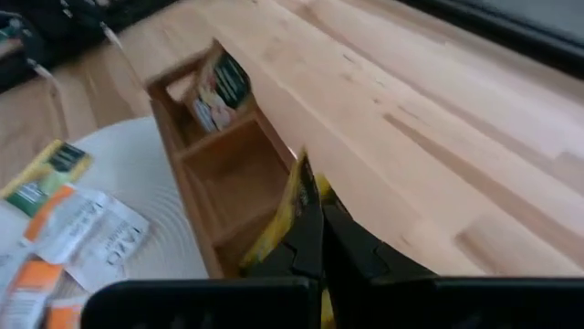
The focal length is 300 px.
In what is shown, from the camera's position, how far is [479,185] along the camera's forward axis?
8.44 inches

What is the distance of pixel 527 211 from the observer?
0.198m

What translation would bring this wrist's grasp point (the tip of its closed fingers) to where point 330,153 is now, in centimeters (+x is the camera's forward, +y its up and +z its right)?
(14.7, 3.0, 1.8)

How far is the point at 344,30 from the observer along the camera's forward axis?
0.349 meters

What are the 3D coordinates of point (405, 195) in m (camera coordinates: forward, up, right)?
(0.222, -0.021, 0.081)

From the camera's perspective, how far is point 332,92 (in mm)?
297

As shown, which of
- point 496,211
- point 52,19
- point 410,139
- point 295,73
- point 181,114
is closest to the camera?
point 496,211

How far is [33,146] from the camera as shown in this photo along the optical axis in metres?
0.346

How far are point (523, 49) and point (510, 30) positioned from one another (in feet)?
0.071

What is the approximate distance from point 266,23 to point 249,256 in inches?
12.59

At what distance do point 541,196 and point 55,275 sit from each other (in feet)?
1.190

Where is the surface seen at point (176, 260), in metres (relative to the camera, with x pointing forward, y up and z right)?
(0.227, -0.072, -0.093)

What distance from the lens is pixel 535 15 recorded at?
28.3 centimetres

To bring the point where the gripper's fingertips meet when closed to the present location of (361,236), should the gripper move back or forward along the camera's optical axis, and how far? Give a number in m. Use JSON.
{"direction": "back", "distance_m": 0.032}

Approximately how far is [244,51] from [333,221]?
0.330m

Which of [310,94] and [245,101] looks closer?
[245,101]

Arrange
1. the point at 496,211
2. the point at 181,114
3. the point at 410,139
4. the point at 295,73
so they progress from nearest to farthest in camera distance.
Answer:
the point at 496,211
the point at 410,139
the point at 181,114
the point at 295,73

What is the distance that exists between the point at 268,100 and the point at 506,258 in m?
0.240

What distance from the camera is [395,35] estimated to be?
32.5 centimetres

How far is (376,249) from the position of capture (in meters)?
0.070

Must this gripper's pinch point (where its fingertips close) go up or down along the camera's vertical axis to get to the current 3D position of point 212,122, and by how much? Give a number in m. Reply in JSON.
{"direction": "up", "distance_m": 0.057}

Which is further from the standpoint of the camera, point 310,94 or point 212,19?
point 212,19

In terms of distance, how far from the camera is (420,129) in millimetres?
251

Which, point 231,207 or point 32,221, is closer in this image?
point 231,207

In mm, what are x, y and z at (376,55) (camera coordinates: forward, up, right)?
(313, 118, 83)

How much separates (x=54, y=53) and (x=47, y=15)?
1.97 inches

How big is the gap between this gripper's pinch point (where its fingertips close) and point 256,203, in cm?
13.2
